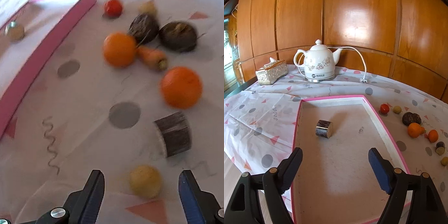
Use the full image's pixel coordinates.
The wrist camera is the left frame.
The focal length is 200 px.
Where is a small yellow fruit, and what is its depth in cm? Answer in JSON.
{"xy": [146, 181], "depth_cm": 14.1}
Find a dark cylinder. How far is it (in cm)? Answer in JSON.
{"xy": [173, 134], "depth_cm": 14.9}
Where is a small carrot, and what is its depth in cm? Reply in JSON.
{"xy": [153, 57], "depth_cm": 20.0}
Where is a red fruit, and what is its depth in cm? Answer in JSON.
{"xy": [113, 7], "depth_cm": 26.1}
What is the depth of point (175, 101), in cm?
17.3
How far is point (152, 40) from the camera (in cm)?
23.6
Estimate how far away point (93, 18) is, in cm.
28.2
